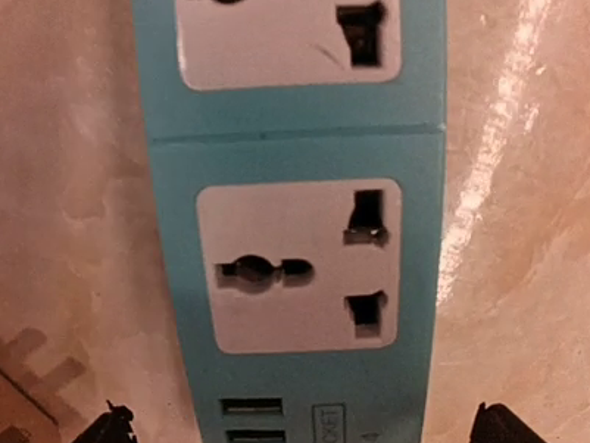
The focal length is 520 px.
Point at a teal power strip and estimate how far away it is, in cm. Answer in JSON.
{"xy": [312, 430], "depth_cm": 10.1}
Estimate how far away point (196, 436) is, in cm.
14.3
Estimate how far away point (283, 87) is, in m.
0.078
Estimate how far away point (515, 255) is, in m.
0.121
